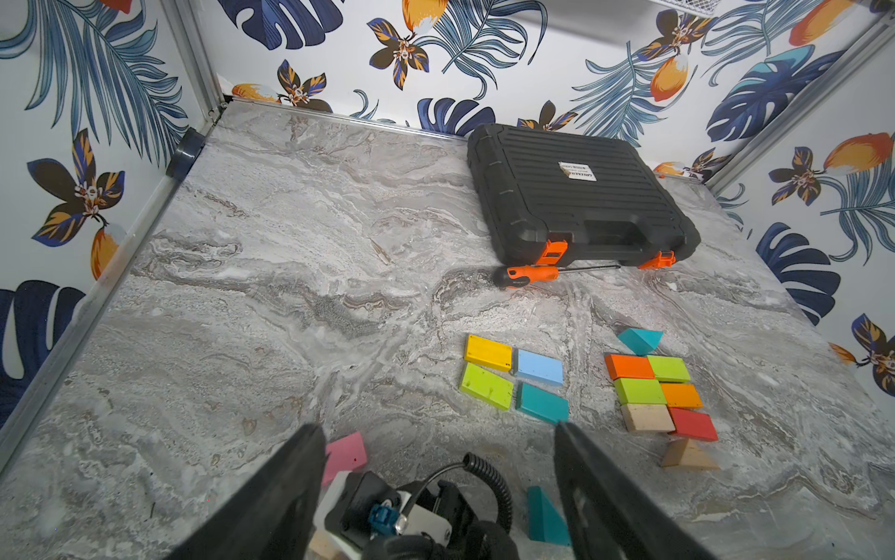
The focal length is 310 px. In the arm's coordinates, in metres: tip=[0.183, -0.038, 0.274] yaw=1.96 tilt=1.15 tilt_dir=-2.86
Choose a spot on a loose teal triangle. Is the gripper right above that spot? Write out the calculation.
Loose teal triangle: pixel (544, 518)
Where the gripper would land: (375, 499)
Error right in the picture: about 0.162 m
Error up in the picture: about -0.014 m
Picture right, in the arm's axes = (cos(yaw), sin(yaw)) = (cos(1.96), sin(1.96)) = (-0.379, 0.925)
Picture up, in the arm's axes = (-sin(yaw), cos(yaw)) = (-0.925, -0.379)
Move = error right * picture right + error up * picture up = 0.162 * (-0.379, 0.925) + (-0.014) * (-0.925, -0.379) = (-0.048, 0.155) m
Goal = tip + move = (0.183, -0.038) + (-0.048, 0.155) = (0.135, 0.117) m
Length of the move = sqrt((-0.048)^2 + 0.155^2) = 0.162 m
Lined up (within 0.02 m)? 0.162 >= 0.02, so no
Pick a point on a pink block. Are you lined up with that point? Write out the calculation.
Pink block: pixel (345, 453)
Where the gripper would land: (375, 499)
Error right in the picture: about -0.035 m
Error up in the picture: about 0.034 m
Picture right, in the arm's axes = (cos(yaw), sin(yaw)) = (cos(1.96), sin(1.96)) = (-0.379, 0.925)
Picture up, in the arm's axes = (-sin(yaw), cos(yaw)) = (-0.925, -0.379)
Move = error right * picture right + error up * picture up = -0.035 * (-0.379, 0.925) + 0.034 * (-0.925, -0.379) = (-0.018, -0.045) m
Goal = tip + move = (0.183, -0.038) + (-0.018, -0.045) = (0.165, -0.083) m
Length of the move = sqrt((-0.018)^2 + (-0.045)^2) = 0.048 m
Lined up (within 0.02 m)? 0.048 >= 0.02, so no
